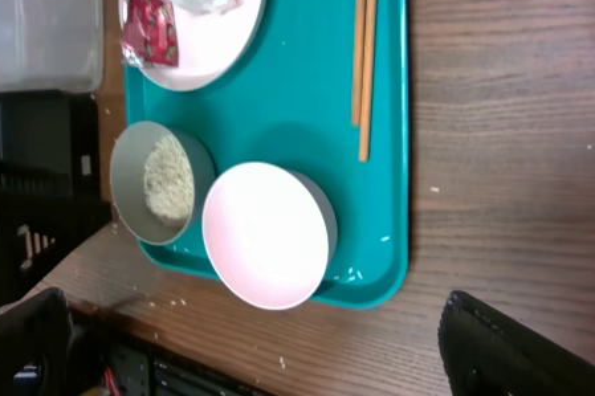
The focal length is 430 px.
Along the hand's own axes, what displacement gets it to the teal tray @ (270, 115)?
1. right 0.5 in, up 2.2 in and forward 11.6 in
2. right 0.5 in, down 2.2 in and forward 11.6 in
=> 2
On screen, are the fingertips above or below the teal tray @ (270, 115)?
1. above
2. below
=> 2
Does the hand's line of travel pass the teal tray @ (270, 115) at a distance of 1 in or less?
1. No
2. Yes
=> 1
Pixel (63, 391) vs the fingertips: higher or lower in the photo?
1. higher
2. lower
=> 2
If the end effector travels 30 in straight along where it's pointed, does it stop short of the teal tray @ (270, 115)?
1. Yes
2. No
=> 2
